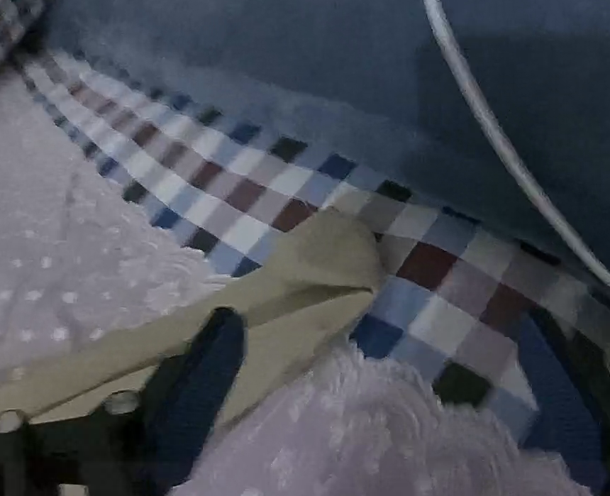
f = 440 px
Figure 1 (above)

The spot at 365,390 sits 7.4 inches from the camera.
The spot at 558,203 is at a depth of 6.2 inches.
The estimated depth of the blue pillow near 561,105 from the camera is 5.7 inches.
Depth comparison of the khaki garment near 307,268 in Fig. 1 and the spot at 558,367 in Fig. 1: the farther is the khaki garment near 307,268 in Fig. 1.
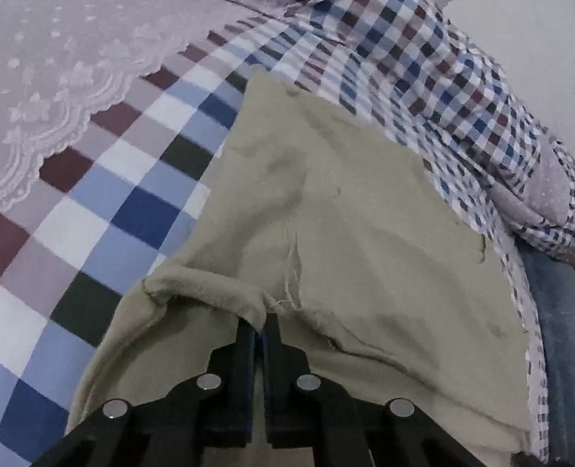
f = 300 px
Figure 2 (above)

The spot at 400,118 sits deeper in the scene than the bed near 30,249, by 13.3 inches.
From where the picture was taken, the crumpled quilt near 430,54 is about 16.6 inches away.
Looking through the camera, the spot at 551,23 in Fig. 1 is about 5.5 inches away.
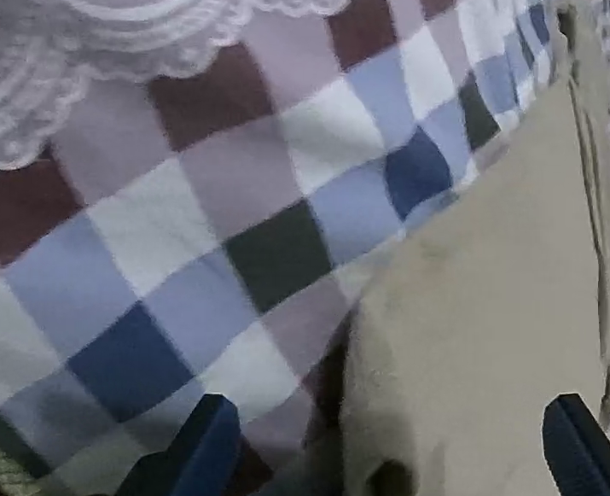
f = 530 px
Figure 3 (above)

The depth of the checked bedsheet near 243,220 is 4.9 inches.
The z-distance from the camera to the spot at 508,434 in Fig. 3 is 8.7 inches.
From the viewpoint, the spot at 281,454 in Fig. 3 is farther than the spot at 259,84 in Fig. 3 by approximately 1.5 inches.
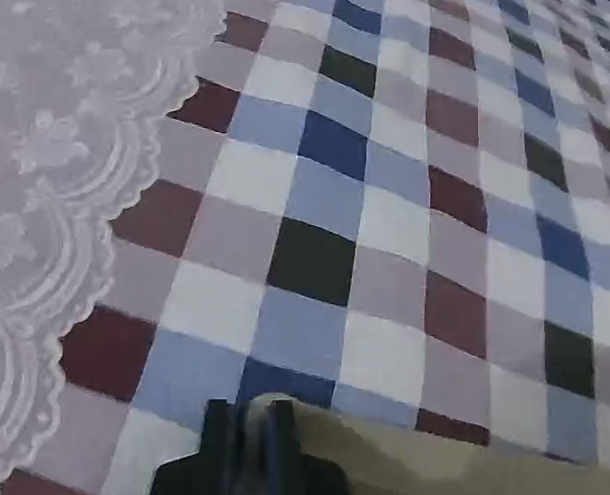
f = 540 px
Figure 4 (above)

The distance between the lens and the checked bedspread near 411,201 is 7.4 inches.
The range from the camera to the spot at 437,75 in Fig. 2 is 17.7 inches.
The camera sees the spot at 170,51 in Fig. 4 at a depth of 7.9 inches.
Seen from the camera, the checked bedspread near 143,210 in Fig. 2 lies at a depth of 4.7 inches.
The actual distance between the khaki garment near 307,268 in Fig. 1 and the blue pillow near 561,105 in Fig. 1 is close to 5.7 inches.
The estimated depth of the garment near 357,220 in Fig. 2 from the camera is 7.6 inches.
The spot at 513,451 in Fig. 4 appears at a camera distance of 5.6 inches.
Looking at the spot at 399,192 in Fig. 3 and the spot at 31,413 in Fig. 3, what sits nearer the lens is the spot at 31,413 in Fig. 3.
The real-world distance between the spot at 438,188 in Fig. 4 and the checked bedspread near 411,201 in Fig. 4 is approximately 0.6 inches.
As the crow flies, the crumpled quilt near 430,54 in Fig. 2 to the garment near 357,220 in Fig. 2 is 17.4 inches.
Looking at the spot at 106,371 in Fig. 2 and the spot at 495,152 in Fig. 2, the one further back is the spot at 495,152 in Fig. 2.
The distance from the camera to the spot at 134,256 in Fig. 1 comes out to 11.6 inches.
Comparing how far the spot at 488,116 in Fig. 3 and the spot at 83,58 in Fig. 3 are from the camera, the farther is the spot at 488,116 in Fig. 3.
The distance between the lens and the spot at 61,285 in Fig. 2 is 3.3 inches.
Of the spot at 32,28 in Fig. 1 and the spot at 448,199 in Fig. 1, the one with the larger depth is the spot at 32,28 in Fig. 1.
